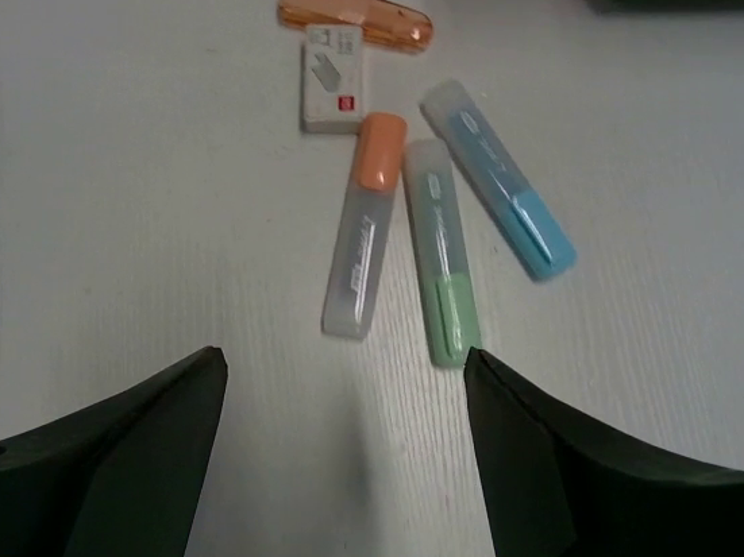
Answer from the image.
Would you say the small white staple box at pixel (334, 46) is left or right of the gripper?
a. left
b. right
a
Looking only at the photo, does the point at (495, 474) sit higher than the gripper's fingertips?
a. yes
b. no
b
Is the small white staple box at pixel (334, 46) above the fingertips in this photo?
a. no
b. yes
b
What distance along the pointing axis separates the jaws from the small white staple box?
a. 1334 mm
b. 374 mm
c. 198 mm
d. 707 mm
c
